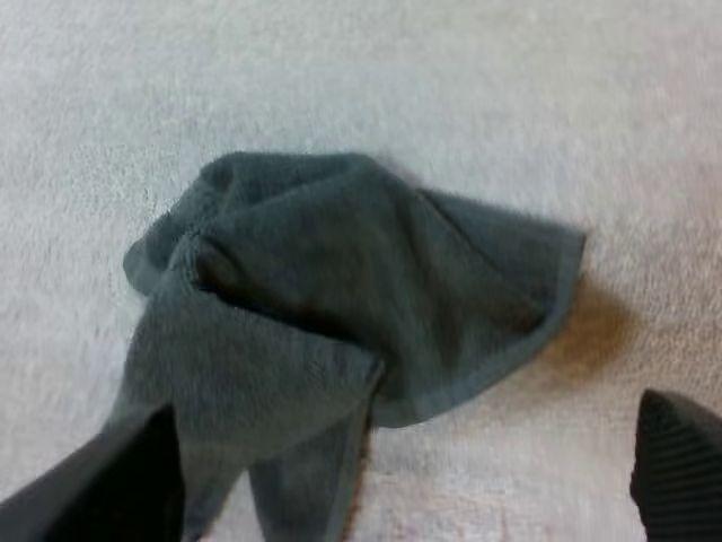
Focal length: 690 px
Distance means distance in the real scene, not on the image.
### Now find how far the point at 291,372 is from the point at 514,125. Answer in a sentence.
The point at 514,125 and the point at 291,372 sit about 17.3 cm from each other.

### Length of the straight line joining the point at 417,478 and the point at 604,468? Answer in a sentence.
The vector from the point at 417,478 to the point at 604,468 has a length of 9.0 cm.

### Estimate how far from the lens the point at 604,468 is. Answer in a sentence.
The camera depth at the point at 604,468 is 32.9 cm.

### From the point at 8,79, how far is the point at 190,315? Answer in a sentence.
A string stretched from the point at 8,79 to the point at 190,315 would measure 24.2 cm.

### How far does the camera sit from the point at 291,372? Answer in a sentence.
The picture puts the point at 291,372 at a depth of 32.3 cm.

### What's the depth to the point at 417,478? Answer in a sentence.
Seen from the camera, the point at 417,478 lies at a depth of 34.9 cm.

